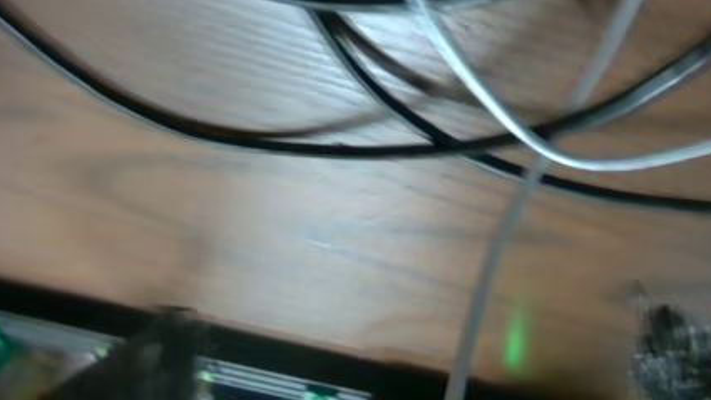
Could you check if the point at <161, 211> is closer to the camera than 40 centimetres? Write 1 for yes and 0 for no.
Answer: 1
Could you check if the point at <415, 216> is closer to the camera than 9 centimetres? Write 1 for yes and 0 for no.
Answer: 0
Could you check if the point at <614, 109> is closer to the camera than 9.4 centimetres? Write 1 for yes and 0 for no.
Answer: 0
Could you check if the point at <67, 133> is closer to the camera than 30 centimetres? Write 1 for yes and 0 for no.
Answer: 1
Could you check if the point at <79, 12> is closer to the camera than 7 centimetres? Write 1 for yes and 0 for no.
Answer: 0
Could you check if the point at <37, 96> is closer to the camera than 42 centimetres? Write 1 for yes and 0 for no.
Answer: 1
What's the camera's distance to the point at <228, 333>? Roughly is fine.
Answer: The depth at the point at <228, 333> is 38 centimetres.
